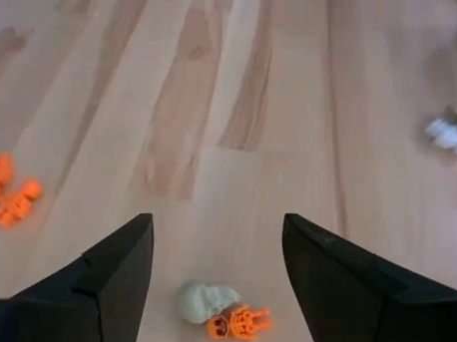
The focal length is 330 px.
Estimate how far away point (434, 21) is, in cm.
33.1
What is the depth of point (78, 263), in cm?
7.1
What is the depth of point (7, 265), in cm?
19.1
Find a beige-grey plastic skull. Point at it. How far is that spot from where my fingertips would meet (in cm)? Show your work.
Where the fingertips would meet: at (225, 232), depth ~ 10.9 cm
Beige-grey plastic skull: at (204, 300), depth ~ 17.0 cm
Ahead = object depth - fingertip depth = 17.0 - 10.9 = 6.1 cm
Right of the fingertips ~ -0.5 cm
Down from the fingertips ~ 4.6 cm
Distance = sqrt(ahead**2 + right**2 + down**2) = sqrt(6.1**2 + (-0.5)**2 + 4.6**2) = 7.7 cm
